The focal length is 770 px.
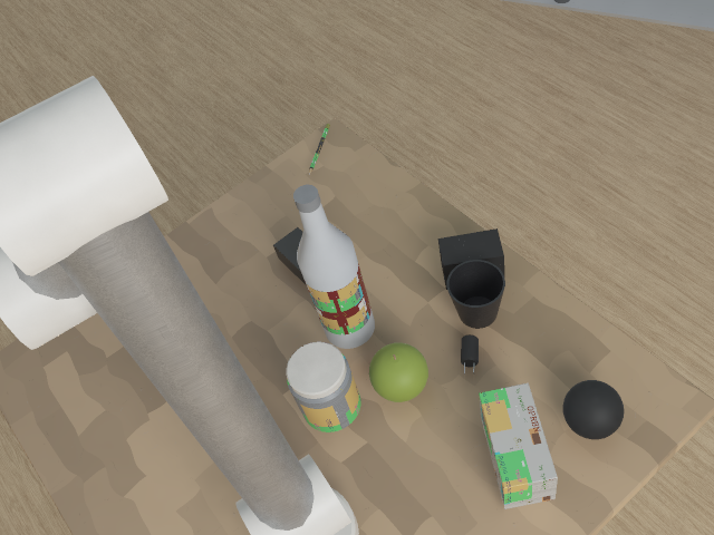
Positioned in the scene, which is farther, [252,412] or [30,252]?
[252,412]

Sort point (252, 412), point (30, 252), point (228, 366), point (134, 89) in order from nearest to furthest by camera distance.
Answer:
point (30, 252) → point (228, 366) → point (252, 412) → point (134, 89)

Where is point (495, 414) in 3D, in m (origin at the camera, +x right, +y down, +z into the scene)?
(0.171, 0.181, 0.947)

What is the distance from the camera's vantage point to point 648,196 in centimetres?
210.1

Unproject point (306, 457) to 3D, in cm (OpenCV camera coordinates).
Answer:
(-5.9, 22.3, 90.0)

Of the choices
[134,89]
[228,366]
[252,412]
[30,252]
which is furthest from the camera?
[134,89]

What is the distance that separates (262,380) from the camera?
1.12 meters

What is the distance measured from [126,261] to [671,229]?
1.80 metres

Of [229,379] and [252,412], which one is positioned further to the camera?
[252,412]

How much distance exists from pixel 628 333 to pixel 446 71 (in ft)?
3.64

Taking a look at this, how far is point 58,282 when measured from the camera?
57.5 cm

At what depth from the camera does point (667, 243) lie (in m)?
2.00

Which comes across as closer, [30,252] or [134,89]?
[30,252]

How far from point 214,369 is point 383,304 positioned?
55.1 cm

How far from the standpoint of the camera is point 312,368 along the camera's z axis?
98.3 cm

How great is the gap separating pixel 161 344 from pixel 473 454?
0.55 meters

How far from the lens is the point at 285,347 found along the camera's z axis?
1145 mm

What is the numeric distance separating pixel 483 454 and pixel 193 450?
0.40 m

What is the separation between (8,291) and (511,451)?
0.59 meters

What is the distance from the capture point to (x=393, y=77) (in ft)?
8.41

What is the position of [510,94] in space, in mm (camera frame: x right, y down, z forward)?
(485, -548, 2425)

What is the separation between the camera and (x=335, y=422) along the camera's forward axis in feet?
3.37

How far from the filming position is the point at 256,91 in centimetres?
263.7
